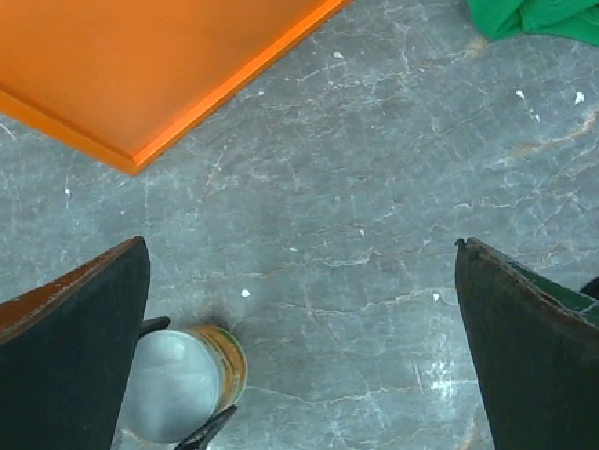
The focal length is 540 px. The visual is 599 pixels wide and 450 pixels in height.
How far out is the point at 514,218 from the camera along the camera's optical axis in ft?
1.428

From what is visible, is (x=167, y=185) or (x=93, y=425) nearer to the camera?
(x=93, y=425)

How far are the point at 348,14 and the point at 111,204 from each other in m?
0.277

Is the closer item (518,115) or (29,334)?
(29,334)

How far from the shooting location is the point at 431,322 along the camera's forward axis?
0.435 m

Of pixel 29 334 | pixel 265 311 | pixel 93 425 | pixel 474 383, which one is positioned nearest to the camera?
pixel 29 334

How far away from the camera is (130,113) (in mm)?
418

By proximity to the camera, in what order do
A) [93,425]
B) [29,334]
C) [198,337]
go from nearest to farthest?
[29,334], [93,425], [198,337]

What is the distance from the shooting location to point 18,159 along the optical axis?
0.512 metres

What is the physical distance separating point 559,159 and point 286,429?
0.313 m

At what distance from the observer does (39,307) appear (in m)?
0.098

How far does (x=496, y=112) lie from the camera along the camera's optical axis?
1.472ft

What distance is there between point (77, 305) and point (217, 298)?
1.190 ft

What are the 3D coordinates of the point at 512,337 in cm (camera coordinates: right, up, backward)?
(4.3, -2.2, -10.8)

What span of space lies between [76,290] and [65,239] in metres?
0.422

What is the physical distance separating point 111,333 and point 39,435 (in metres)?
0.033

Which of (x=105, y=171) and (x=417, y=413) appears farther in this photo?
(x=105, y=171)

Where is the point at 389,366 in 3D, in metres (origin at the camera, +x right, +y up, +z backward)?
(0.072, -0.113, -0.435)

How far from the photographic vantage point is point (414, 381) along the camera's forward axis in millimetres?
431

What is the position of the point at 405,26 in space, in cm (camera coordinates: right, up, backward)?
(9.5, 17.7, -47.1)

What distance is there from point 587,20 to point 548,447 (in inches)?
17.53

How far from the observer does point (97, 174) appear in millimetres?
498

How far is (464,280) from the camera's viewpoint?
0.463 ft
